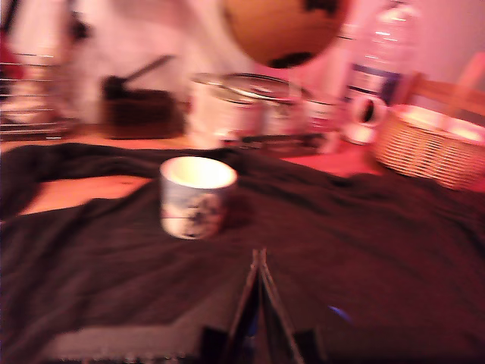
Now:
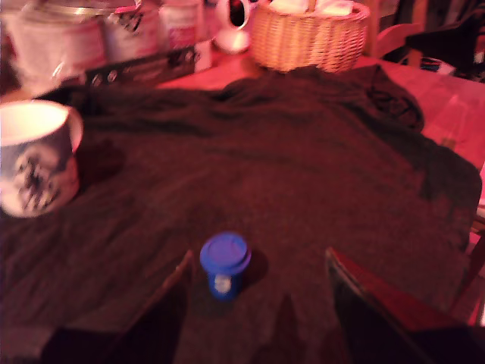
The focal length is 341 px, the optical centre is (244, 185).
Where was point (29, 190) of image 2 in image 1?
[193, 221]
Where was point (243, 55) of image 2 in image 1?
[364, 148]
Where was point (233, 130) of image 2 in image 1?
[345, 215]
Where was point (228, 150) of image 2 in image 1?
[338, 232]
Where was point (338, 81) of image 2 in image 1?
[453, 200]
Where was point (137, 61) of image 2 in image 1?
[279, 137]
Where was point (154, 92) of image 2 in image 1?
[287, 166]
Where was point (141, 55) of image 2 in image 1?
[283, 133]
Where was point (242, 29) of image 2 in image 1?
[369, 126]
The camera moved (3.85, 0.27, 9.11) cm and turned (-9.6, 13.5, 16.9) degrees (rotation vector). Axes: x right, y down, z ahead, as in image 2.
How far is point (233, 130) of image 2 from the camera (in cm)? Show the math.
In image 1: (345, 215)
Lens distortion: small
Without the rotation = (345, 215) rotated by (9.6, -13.5, -16.9) degrees = (259, 140)
Disparity in x = 259 - 233 = 26 px
Pixels from centre = 259 - 244 = 15 px
Depth = (focal length × move right - pixels from centre × move ahead) / disparity = (341 × 3.85 - 15 × 9.11) / 26 = (1312.85 - 136.65) / 26 = 1176.2 / 26 = 45.2 cm
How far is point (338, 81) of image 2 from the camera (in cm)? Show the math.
In image 1: (453, 200)
Lens distortion: small
Without the rotation = (453, 200) rotated by (9.6, -13.5, -16.9) degrees = (346, 99)
Disparity in y = 99 - 81 = 18 px
Pixels from centre = 99 - 185 = -86 px
Depth = (focal length × move down - pixels from centre × move ahead) / disparity = (341 × 0.27 - (-86) × 9.11) / 18 = (92.07 - (-783.46)) / 18 = 875.53 / 18 = 48.6 cm
